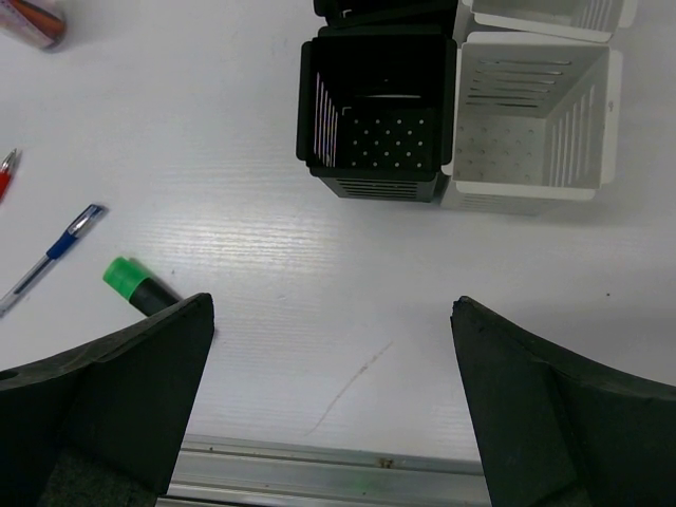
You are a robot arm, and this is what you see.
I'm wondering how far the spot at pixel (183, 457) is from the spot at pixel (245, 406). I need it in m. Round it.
I get 0.08 m.

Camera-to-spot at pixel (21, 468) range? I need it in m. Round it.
I'd estimate 0.07 m.

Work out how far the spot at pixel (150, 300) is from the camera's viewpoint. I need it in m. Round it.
Close to 0.34 m.

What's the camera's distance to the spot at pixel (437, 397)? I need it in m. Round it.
Close to 0.32 m.

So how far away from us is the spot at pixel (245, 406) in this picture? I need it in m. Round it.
It's 0.34 m away.

